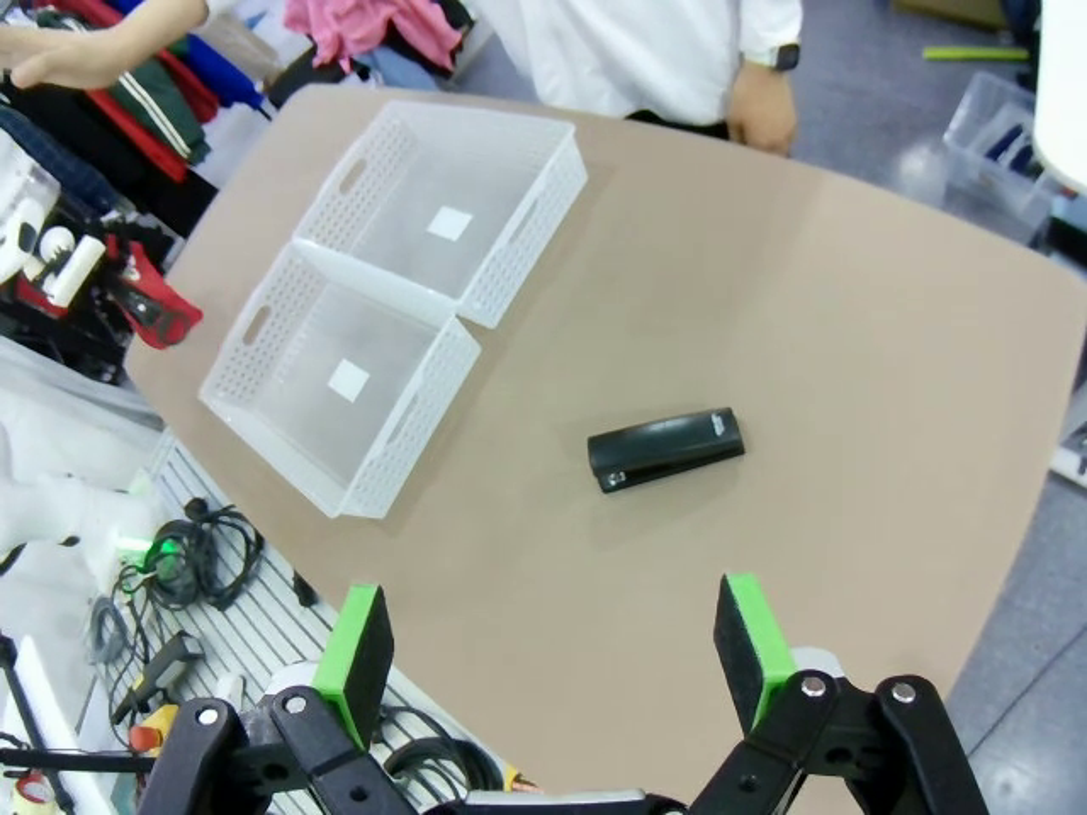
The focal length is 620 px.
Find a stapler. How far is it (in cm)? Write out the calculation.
Location: (666, 449)
Endpoints: (592, 467), (737, 426)
Size in pixels = √((737 − 592)² + (467 − 426)²) = 151 px
True size ≈ 11.3 cm
Depth = focal length × true size ÷ size in pixels = 620 × 11.3 ÷ 151 = 46.4 cm
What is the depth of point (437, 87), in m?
2.160
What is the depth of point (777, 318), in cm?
48.8
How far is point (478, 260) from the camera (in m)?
0.630
